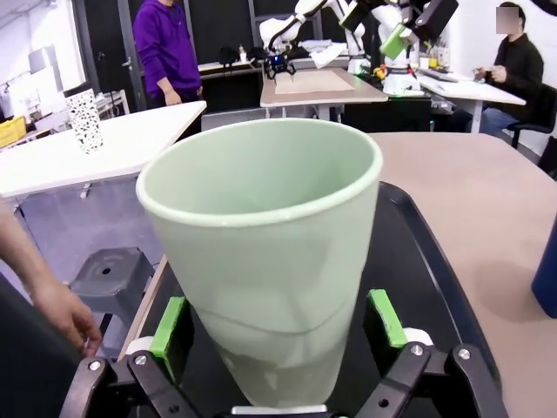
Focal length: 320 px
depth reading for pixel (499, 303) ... 0.222 meters.
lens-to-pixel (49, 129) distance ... 2.183 meters.
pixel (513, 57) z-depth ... 1.559 meters.
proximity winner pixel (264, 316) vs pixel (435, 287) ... Pixel (264, 316).
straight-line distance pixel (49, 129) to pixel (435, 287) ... 2.998 meters.
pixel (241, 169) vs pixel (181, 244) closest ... Pixel (181, 244).
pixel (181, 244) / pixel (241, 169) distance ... 0.071 meters.
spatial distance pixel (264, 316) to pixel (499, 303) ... 0.242 meters.
